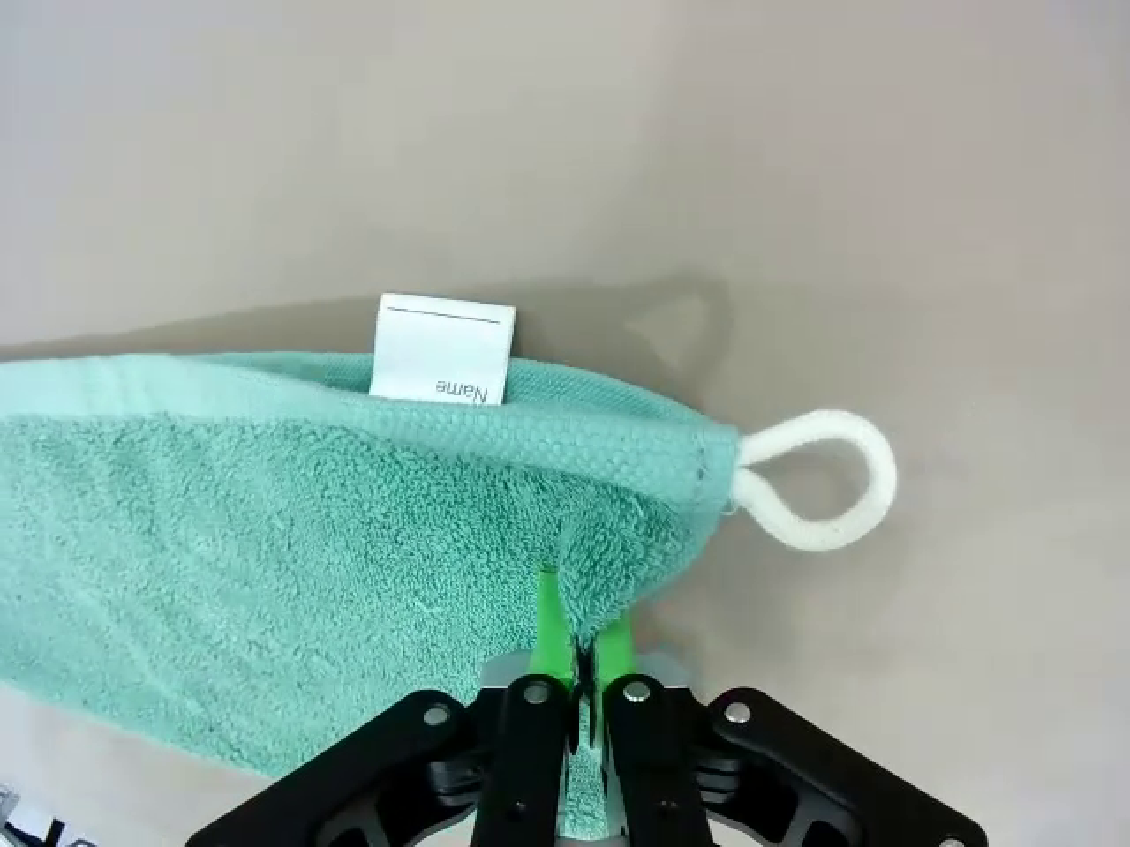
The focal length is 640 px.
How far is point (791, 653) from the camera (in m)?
0.178
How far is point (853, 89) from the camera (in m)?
0.111
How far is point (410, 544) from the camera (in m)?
0.149
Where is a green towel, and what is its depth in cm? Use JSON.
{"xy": [256, 551], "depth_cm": 15.8}
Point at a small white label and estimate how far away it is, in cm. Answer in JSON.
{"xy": [442, 352], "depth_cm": 13.5}
